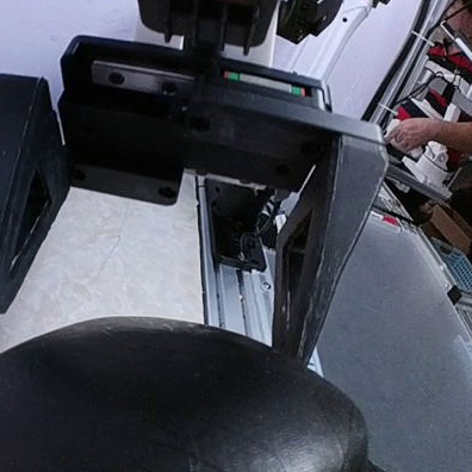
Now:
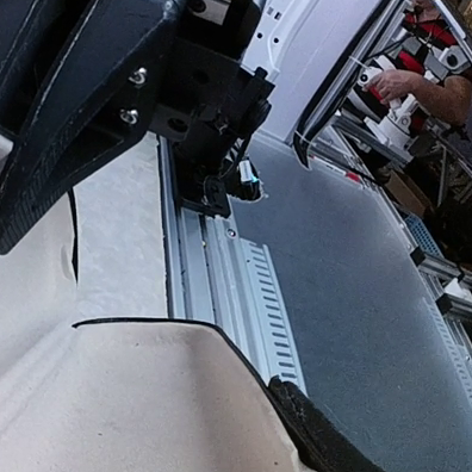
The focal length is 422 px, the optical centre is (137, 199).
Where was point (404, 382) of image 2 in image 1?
[436, 419]
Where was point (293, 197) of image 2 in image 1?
hidden
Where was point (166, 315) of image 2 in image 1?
hidden
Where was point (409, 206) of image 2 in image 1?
[454, 240]
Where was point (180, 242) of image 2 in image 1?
[218, 297]
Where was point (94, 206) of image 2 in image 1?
[138, 267]
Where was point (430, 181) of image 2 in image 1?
out of view
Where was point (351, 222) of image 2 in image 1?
[386, 266]
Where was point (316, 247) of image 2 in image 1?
[350, 294]
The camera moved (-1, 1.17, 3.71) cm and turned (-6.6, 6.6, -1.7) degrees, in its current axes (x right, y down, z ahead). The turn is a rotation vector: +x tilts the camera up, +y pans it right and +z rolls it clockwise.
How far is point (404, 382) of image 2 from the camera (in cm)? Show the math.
Same point in image 1: (436, 419)
Lens distortion: too large to triangulate
Depth ≈ 38.4 cm
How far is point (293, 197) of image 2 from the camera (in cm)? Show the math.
Same point in image 1: hidden, so can't triangulate
Depth ≈ 59.6 cm
